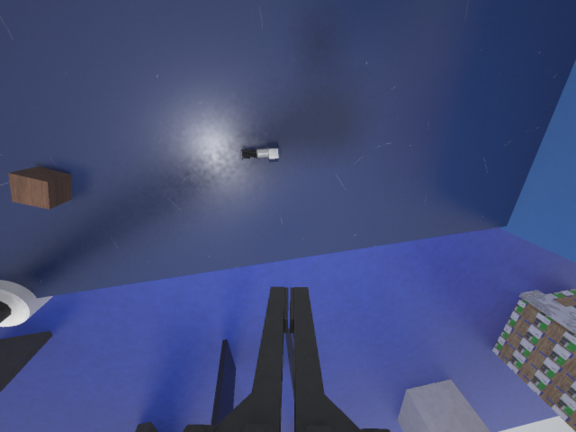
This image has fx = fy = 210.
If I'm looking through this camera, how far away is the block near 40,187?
273 millimeters.
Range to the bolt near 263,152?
313 millimeters.
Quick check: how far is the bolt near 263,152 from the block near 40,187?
289 millimeters.
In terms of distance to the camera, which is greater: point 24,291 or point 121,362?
Point 121,362.
